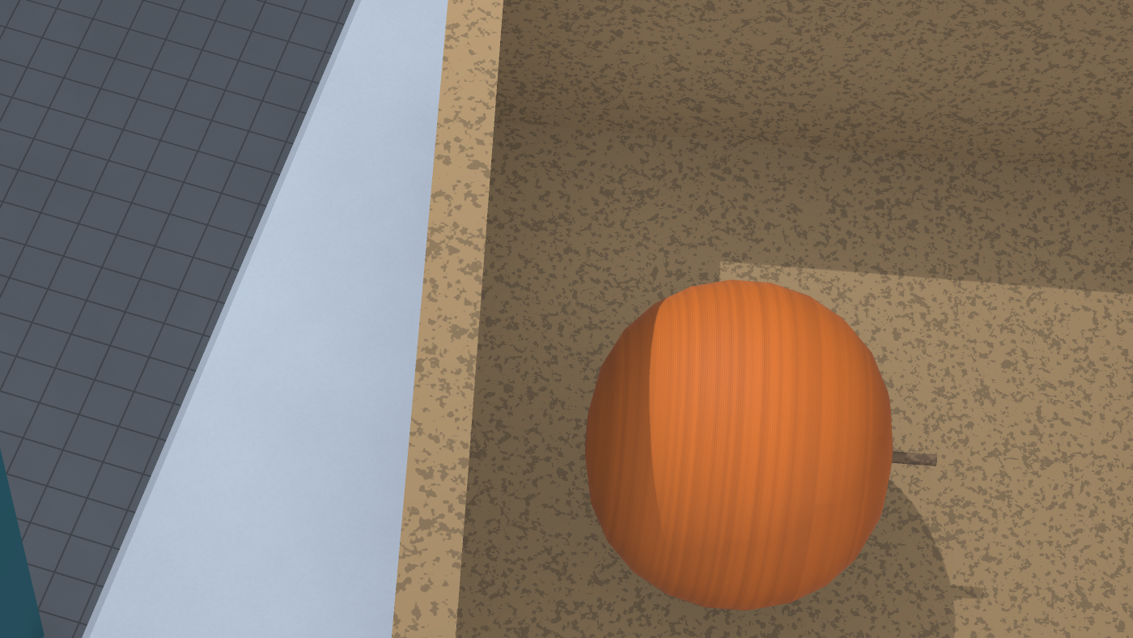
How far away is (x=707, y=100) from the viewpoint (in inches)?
24.56

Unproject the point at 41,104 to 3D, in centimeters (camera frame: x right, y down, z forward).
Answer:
(-31.8, -13.0, 159.7)

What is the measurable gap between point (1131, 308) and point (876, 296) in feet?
0.200

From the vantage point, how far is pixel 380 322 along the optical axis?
1.995 feet

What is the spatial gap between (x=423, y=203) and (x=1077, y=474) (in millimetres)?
165

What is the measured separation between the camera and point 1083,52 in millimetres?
601

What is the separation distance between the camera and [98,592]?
1.437m

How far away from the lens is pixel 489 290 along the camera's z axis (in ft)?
2.006

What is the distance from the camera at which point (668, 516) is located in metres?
0.528

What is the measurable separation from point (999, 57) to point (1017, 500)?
10.1 cm

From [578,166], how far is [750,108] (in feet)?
0.142

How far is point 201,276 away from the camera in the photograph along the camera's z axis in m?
1.544

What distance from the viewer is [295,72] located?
5.326ft

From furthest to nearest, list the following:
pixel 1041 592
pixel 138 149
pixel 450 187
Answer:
1. pixel 138 149
2. pixel 1041 592
3. pixel 450 187

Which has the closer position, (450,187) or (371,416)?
(450,187)

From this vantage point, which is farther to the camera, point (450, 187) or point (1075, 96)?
point (1075, 96)

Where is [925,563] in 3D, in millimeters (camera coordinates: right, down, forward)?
(79, 54, 583)

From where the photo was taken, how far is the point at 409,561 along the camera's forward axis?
391mm

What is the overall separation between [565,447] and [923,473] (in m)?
0.081

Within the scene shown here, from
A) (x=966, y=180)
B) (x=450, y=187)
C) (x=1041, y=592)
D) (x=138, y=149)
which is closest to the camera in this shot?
(x=450, y=187)

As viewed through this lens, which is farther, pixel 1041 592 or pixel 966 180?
pixel 966 180

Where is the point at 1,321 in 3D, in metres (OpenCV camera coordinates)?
(-0.326, 0.001, 1.519)

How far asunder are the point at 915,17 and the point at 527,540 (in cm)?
14.6
